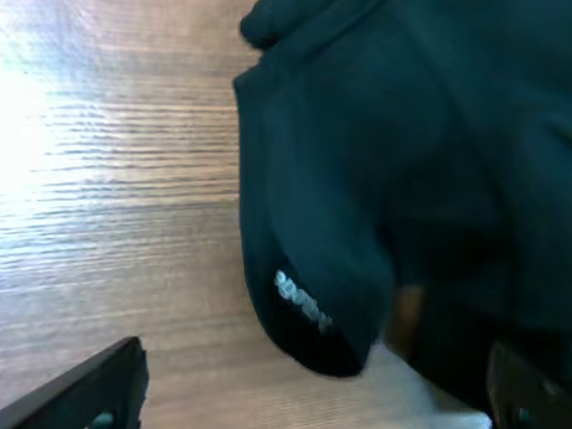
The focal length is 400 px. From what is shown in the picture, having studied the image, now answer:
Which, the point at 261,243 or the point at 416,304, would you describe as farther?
the point at 416,304

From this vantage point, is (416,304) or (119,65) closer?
(119,65)

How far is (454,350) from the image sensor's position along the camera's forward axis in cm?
18.0

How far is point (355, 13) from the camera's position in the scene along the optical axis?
0.152 m

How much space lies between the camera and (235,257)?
183 millimetres

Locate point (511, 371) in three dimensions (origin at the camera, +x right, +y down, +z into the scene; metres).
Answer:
(0.048, 0.033, 0.081)

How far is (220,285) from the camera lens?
184 mm

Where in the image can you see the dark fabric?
(444, 177)

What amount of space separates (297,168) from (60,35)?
0.102 meters

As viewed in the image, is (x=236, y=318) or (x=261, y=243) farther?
(x=236, y=318)

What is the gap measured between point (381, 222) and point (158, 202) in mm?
94

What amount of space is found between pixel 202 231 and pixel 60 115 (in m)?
0.070

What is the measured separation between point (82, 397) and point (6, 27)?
146mm

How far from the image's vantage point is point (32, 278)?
16.9cm

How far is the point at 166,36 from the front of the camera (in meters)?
0.166

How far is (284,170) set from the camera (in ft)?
0.519

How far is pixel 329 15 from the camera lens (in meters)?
0.154

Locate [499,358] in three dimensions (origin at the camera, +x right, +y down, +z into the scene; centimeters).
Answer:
(4.8, 3.3, 8.7)
